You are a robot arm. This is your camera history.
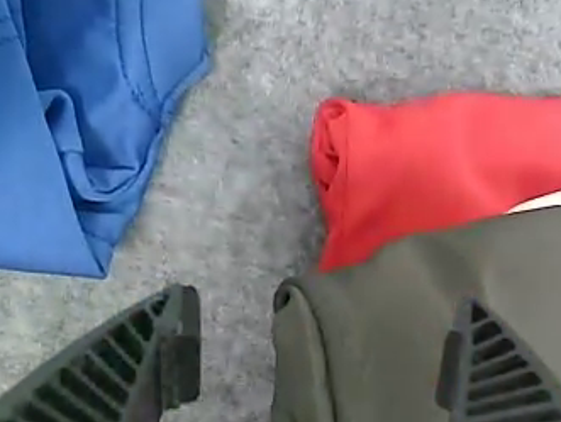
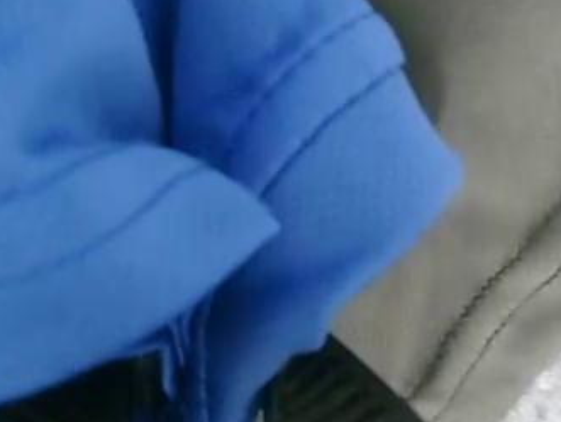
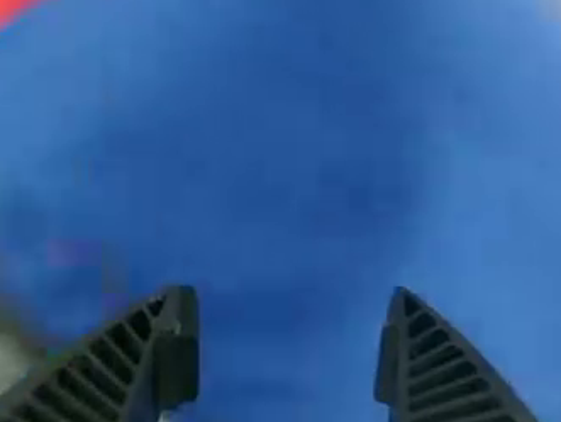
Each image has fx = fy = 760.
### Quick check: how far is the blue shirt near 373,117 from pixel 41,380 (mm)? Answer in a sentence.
Measured in 3D, the distance from the blue shirt near 373,117 to pixel 41,380 is 109 millimeters.

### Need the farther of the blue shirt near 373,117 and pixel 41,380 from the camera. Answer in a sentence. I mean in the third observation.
Of the two, the blue shirt near 373,117 and pixel 41,380, the farther is the blue shirt near 373,117.

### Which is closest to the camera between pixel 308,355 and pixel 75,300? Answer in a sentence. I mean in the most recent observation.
Comparing pixel 308,355 with pixel 75,300, the nearer to the camera is pixel 75,300.

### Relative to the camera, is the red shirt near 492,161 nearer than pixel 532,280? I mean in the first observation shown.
no

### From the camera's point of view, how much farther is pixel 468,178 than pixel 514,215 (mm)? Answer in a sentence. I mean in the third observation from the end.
The depth gap between pixel 514,215 and the farther pixel 468,178 is 40 millimeters.

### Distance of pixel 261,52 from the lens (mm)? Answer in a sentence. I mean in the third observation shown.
The distance between the camera and pixel 261,52 comes out to 172 millimeters.

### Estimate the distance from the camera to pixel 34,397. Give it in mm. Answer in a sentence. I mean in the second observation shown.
Pixel 34,397 has a depth from the camera of 100 millimeters.

